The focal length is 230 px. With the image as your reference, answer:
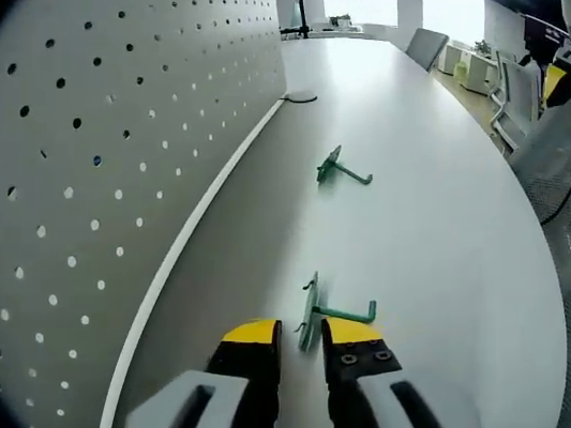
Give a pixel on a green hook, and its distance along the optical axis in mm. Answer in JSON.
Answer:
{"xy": [311, 319], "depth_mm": 120}

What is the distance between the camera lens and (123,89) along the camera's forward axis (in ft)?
0.31

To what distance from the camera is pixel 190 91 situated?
15.2 centimetres

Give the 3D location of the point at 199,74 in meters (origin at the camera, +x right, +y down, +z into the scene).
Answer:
(-0.075, -0.118, 0.157)

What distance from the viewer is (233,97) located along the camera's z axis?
21.4cm

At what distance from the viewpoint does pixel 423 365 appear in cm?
8.9

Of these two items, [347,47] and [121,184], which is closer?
[121,184]

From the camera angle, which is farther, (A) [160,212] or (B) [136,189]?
(A) [160,212]

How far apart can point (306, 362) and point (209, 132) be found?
19.5 cm

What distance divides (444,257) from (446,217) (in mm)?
41

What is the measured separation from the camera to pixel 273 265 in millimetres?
152

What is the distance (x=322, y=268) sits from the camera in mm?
145

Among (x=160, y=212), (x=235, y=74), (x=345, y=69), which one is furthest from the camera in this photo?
(x=345, y=69)

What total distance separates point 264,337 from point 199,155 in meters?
0.16

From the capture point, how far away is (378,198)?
0.18 metres

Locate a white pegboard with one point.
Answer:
(103,144)

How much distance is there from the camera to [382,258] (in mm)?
143

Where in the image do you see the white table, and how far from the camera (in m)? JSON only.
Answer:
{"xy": [434, 230], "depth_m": 0.149}

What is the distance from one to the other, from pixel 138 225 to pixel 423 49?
1008 millimetres

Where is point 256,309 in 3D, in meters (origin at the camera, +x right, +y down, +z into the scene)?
(-0.019, 0.060, 0.132)
